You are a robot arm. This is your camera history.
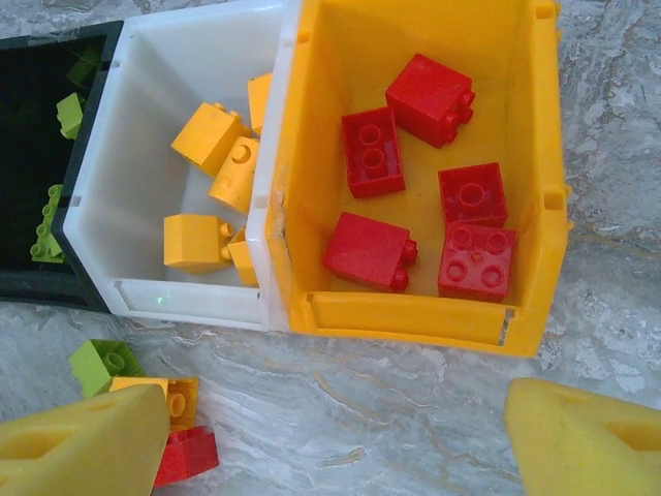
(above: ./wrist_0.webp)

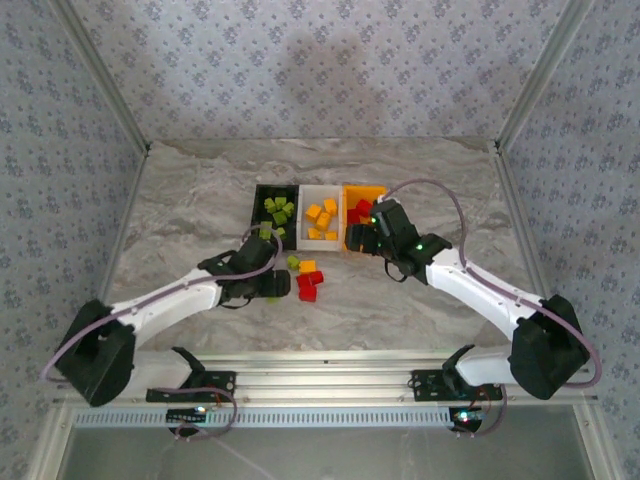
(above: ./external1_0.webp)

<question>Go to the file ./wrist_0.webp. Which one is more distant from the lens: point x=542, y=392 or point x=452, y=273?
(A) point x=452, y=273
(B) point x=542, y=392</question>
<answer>(A) point x=452, y=273</answer>
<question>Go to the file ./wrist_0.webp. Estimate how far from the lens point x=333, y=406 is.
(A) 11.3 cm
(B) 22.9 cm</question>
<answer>(B) 22.9 cm</answer>
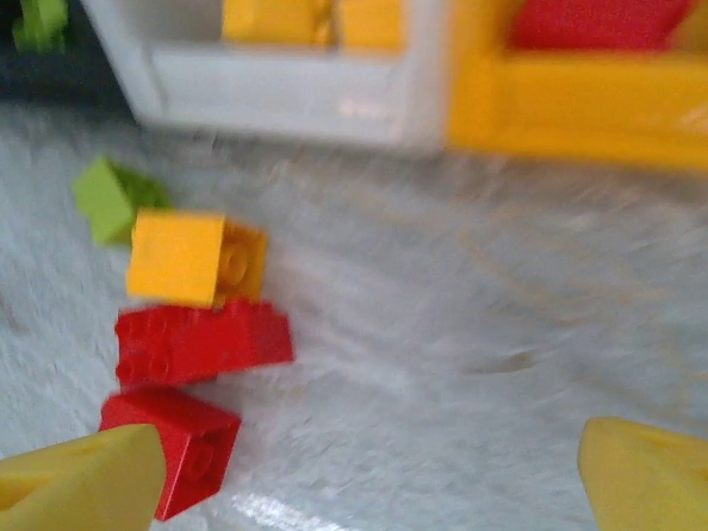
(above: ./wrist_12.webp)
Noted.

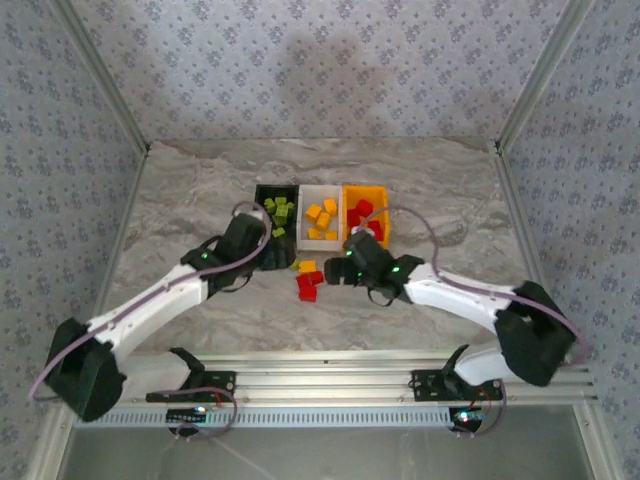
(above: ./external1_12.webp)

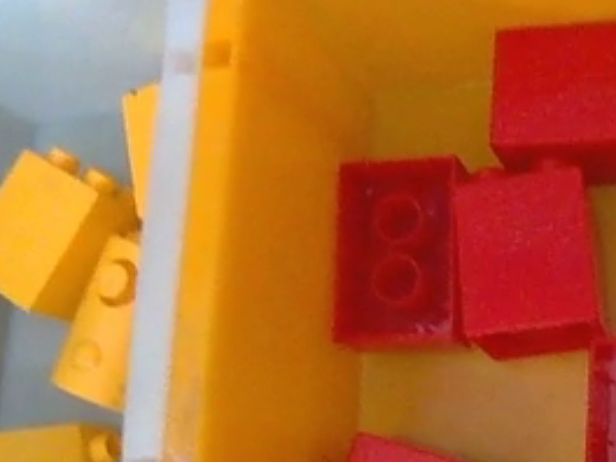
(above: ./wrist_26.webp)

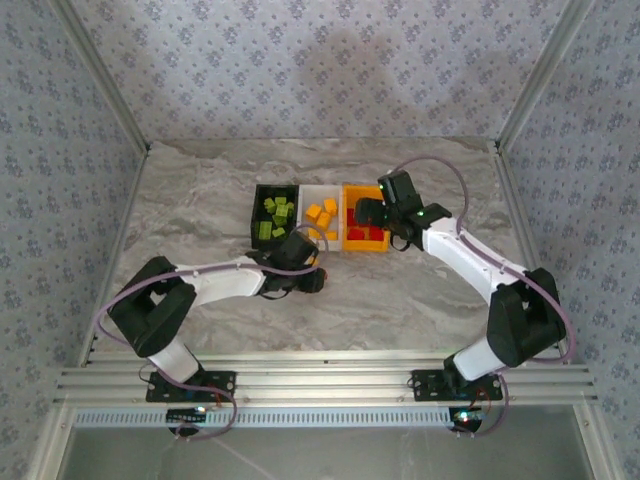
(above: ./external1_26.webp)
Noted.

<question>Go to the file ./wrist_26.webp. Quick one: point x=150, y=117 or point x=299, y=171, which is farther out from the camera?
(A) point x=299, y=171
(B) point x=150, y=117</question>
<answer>(B) point x=150, y=117</answer>
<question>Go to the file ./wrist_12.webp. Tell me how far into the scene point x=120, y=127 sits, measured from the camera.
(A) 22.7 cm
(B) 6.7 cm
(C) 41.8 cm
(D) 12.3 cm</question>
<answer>(A) 22.7 cm</answer>
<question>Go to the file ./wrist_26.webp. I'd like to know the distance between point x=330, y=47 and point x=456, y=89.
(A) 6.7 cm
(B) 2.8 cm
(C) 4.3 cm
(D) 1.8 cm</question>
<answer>(C) 4.3 cm</answer>
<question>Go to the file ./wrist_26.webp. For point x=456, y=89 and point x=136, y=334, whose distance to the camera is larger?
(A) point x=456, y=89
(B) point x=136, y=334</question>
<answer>(A) point x=456, y=89</answer>
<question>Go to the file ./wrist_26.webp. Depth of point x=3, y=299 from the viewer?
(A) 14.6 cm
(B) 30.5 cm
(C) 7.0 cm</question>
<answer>(B) 30.5 cm</answer>
